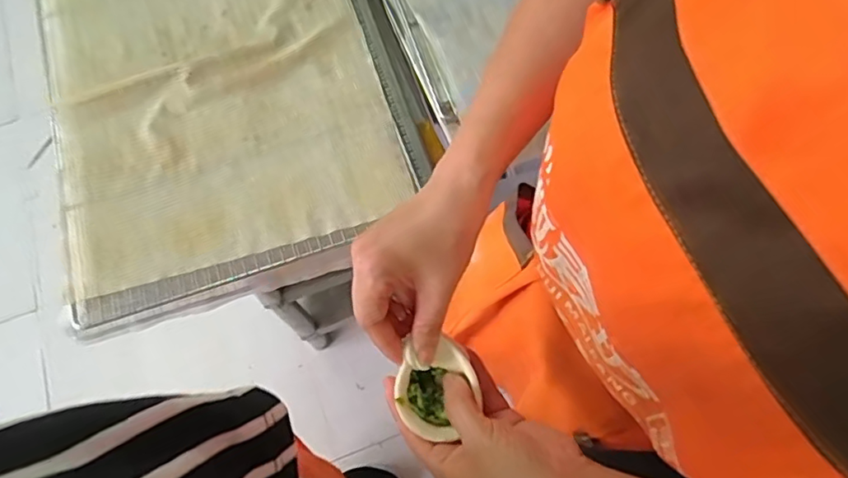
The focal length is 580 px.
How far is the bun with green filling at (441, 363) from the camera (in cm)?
39.1
